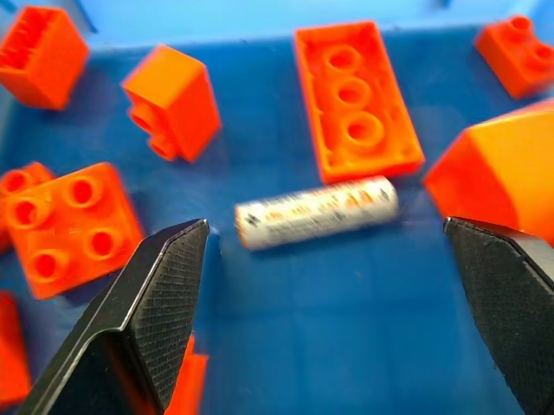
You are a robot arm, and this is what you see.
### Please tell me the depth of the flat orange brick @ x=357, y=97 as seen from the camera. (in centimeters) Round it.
12

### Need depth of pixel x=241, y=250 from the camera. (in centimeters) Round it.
11

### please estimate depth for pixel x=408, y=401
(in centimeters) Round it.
10

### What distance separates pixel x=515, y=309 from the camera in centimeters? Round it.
7

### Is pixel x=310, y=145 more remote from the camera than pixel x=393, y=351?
yes

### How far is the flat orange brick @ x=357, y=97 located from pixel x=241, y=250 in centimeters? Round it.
7

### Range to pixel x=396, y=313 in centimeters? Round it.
10

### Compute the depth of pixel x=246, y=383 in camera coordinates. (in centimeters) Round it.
10

